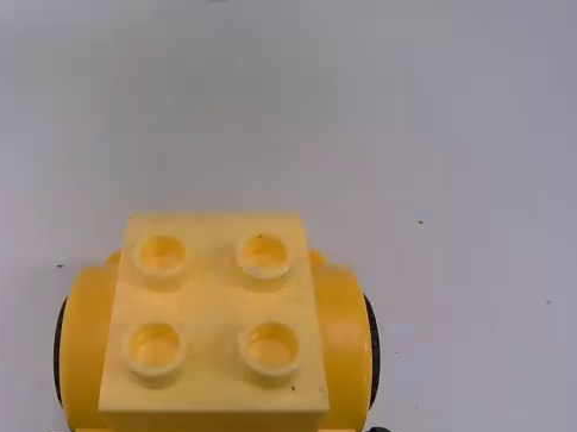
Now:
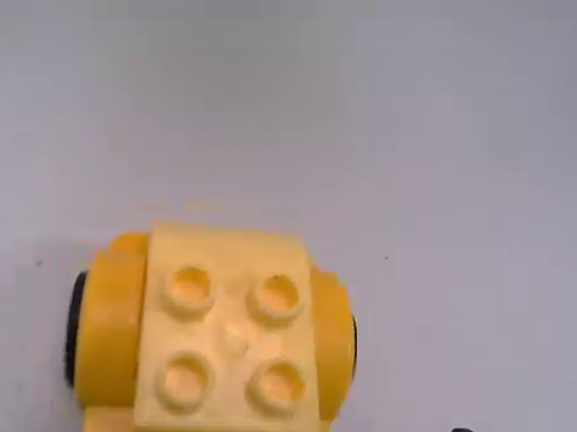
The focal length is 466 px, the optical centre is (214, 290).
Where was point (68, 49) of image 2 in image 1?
[79, 67]
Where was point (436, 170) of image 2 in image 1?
[466, 132]
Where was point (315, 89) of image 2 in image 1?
[327, 70]
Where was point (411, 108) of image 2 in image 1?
[432, 74]
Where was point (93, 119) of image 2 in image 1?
[104, 126]
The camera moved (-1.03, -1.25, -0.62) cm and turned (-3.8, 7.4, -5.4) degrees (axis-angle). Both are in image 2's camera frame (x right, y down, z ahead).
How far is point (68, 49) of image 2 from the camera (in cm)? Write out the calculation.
Same point in image 1: (79, 67)
Lens distortion: small
With the camera's turn undone = (79, 67) rotated by (3.8, -7.4, 5.4) degrees = (30, 0)
Parallax in y = 0 − 49 = -49 px
Pixels from centre = 0 − 290 = -290 px
Depth = (focal length × move down − pixels from centre × move ahead) ÷ parallax = (466 × (-1.25) − (-290) × (-0.62)) ÷ (-49) = (-582.5 − 179.8) ÷ (-49) = -762.3 ÷ (-49) = 15.6 cm
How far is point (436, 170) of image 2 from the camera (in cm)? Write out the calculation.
Same point in image 1: (466, 132)
Lens distortion: small
With the camera's turn undone = (466, 132) rotated by (3.8, -7.4, 5.4) degrees = (412, 129)
Parallax in y = 129 − 170 = -41 px
Pixels from centre = 129 − 290 = -161 px
Depth = (focal length × move down − pixels from centre × move ahead) ÷ parallax = (466 × (-1.25) − (-161) × (-0.62)) ÷ (-41) = (-582.5 − 99.82) ÷ (-41) = -682.32 ÷ (-41) = 16.6 cm
